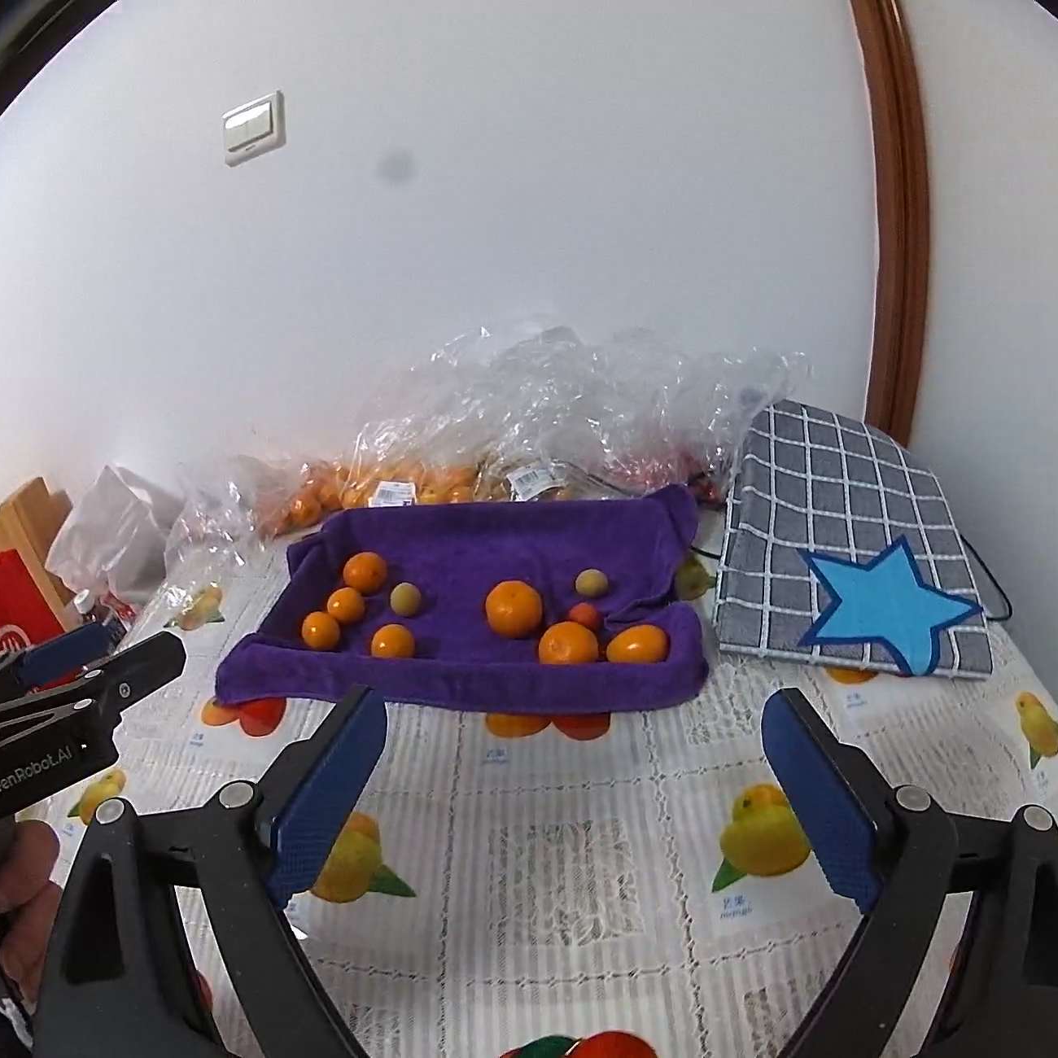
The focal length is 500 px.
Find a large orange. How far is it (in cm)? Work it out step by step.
Position in the image: (513, 608)
Edges: (485, 609), (543, 609)
Size in the image = 543 - 485 = 58 px
Physical size ≈ 4.3 cm
Distance from the camera = focal length × physical size / size in the image = 500 × 4.3 / 58 = 37.1 cm
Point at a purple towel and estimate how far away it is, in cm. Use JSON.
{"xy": [458, 548], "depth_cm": 47.9}
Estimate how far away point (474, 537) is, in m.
0.486
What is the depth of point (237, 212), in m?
0.422
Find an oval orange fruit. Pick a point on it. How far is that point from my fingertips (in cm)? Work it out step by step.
Where the fingertips would meet: pixel (579, 691), depth ≈ 12.9 cm
Oval orange fruit: pixel (644, 644), depth ≈ 32.7 cm
Forward = object depth - fingertip depth = 32.7 - 12.9 = 19.8 cm
Right of the fingertips ≈ 4.5 cm
Down from the fingertips ≈ 2.4 cm
Straight-line distance = √(forward² + right² + down²) = √(19.8² + 4.5² + 2.4²) = 20.4 cm
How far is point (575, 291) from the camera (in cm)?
53.4
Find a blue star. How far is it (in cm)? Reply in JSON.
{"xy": [883, 601], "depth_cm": 34.7}
